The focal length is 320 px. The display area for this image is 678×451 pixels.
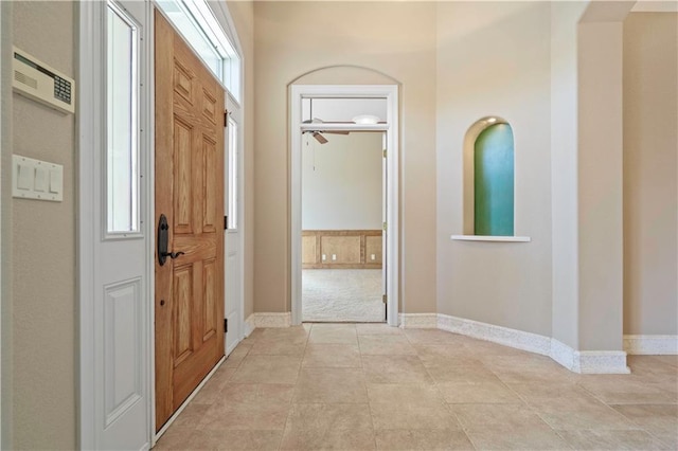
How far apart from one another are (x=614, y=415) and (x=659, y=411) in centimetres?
30

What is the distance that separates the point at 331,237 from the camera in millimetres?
8125

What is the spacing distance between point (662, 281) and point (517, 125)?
1771 millimetres

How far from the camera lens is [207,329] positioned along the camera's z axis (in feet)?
7.51

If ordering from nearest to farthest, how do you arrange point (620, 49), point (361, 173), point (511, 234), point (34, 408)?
point (34, 408)
point (620, 49)
point (511, 234)
point (361, 173)

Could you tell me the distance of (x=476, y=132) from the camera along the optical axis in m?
3.32

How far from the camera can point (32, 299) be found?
0.96m

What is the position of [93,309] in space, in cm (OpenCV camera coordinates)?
(-91, 31, 120)

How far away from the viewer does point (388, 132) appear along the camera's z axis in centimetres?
353

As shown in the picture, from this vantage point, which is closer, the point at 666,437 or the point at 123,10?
the point at 123,10

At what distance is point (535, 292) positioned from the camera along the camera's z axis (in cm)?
282

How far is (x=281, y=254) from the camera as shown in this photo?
3.49 m

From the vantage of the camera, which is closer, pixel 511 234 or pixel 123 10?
pixel 123 10

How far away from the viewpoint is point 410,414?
1862 mm

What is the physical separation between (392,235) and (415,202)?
0.43 meters

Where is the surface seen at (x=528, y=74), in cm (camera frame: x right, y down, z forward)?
(168, -134, 287)

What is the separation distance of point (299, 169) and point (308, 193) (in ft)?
15.6

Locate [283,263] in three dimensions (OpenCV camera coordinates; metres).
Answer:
(-0.60, 0.41, 3.49)

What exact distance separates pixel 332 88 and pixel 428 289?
2.40 metres

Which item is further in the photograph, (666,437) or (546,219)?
(546,219)

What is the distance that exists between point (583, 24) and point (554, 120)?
0.68 m

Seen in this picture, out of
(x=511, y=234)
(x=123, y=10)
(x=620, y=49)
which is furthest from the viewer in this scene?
(x=511, y=234)

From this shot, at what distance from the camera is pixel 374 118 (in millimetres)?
4000
